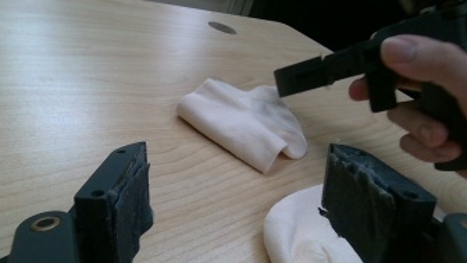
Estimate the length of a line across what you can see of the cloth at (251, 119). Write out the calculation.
Actual span ≈ 10.2 cm
Endpoints: (200, 85), (305, 154)
Span in the image = sqrt((305 - 200)^2 + (154 - 85)^2) = 126 px
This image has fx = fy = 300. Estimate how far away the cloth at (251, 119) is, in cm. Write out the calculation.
Depth = focal length * actual span / span in the image = 300 * 10.2 / 126 = 24.3 cm
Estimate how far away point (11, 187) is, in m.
0.140
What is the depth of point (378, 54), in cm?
19.7
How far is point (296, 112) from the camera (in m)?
0.312
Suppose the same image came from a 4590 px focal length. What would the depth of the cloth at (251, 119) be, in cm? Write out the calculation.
Depth = focal length * actual span / span in the image = 4590 * 10.2 / 126 = 371.6 cm
